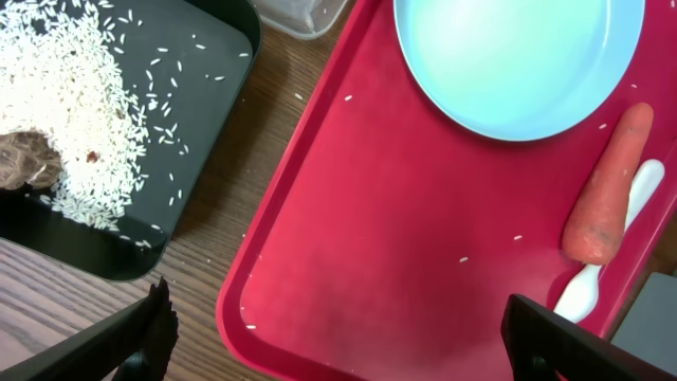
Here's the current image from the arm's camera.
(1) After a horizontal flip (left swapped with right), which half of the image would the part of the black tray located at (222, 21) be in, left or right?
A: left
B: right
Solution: B
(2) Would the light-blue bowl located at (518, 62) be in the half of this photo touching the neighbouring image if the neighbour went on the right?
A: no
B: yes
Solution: B
